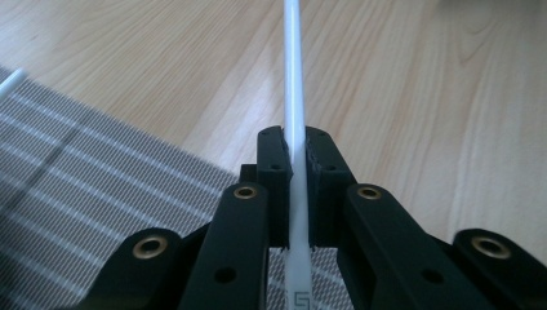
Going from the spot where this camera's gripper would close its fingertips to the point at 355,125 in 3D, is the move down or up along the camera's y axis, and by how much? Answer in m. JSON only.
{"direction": "up", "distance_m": 0.018}

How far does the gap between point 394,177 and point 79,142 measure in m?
0.167

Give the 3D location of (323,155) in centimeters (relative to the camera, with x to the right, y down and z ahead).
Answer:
(1.6, 0.0, 9.0)

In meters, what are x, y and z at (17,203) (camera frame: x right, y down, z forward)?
(-0.123, 0.023, 0.133)

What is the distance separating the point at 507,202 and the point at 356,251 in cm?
12.2

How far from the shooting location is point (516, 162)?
6.03 inches

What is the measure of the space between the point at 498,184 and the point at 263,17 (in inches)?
6.75

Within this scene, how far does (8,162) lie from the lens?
0.141m

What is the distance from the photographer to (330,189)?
8.3cm

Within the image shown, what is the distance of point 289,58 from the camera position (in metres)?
0.130

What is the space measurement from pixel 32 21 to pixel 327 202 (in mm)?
220

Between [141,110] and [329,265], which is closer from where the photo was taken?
[329,265]

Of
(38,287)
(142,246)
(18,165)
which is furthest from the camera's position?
(18,165)

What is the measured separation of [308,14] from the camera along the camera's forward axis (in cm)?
19.2

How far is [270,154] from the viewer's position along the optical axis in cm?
9.1

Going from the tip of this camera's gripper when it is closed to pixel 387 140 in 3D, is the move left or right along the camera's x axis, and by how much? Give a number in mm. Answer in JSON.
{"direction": "right", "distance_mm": 54}

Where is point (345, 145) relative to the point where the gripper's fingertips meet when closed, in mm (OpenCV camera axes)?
(29, -7, 41)

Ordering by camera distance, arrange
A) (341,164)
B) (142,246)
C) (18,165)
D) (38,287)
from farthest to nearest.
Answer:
(18,165), (38,287), (341,164), (142,246)

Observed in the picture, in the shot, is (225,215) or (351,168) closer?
(225,215)

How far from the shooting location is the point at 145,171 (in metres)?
0.142

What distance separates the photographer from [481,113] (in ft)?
0.543

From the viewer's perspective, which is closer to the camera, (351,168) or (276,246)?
(276,246)

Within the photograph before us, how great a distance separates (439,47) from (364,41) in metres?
0.051

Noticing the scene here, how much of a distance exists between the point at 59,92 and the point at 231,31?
108mm

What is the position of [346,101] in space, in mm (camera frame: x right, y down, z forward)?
(43, -31, 164)

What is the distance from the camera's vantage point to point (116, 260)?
56mm

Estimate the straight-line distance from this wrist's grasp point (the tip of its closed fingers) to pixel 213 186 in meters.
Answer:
0.051
